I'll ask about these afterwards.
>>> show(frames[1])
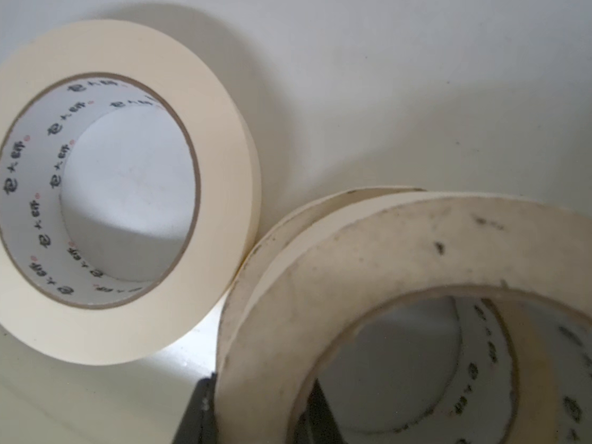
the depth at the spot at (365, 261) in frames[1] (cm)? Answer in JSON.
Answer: {"estimate_cm": 7.7}
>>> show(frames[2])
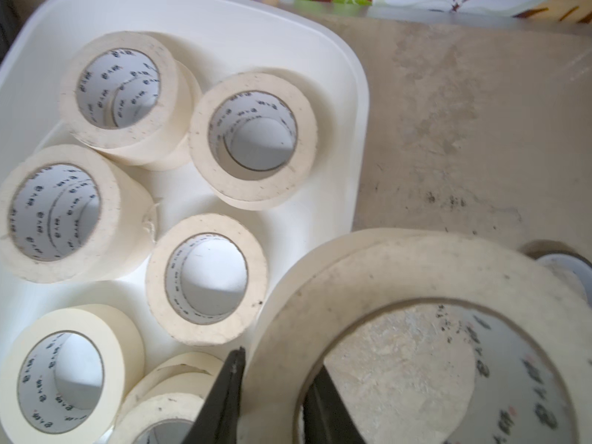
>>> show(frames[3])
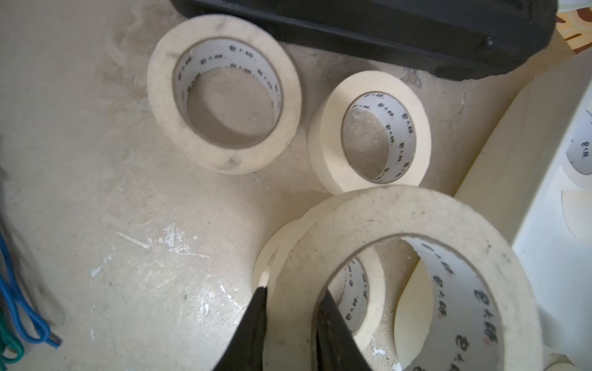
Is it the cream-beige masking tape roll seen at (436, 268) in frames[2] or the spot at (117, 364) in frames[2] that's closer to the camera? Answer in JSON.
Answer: {"estimate": "cream-beige masking tape roll seen at (436, 268) in frames[2]"}
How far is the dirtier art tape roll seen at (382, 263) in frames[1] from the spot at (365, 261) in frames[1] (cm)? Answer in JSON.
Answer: {"estimate_cm": 0.3}
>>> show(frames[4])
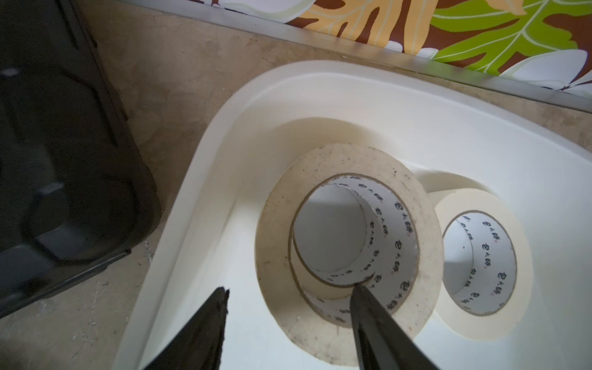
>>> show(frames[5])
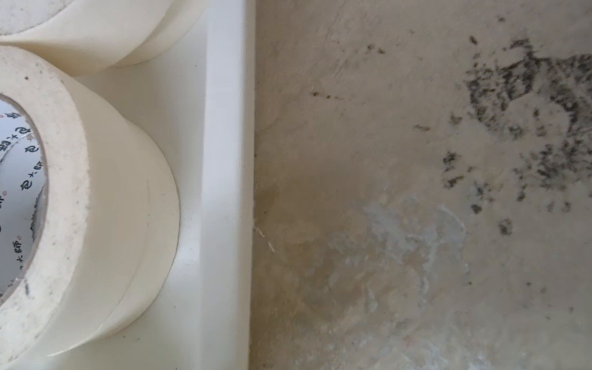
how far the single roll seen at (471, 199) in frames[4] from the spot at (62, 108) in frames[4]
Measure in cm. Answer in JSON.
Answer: {"estimate_cm": 29.1}
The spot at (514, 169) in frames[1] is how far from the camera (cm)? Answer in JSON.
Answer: {"estimate_cm": 16.0}
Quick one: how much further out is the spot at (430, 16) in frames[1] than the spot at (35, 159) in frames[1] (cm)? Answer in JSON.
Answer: {"estimate_cm": 2.2}
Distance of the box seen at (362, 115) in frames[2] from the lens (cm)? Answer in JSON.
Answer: {"estimate_cm": 21.4}
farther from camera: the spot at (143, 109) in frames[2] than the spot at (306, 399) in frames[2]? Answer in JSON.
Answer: {"estimate": true}
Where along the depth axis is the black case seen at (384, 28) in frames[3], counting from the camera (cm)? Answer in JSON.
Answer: {"estimate_cm": 17.7}
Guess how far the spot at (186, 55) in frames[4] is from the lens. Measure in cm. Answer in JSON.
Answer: {"estimate_cm": 19.8}
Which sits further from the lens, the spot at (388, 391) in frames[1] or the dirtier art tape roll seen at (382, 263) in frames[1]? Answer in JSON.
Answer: {"estimate": "spot at (388, 391) in frames[1]"}
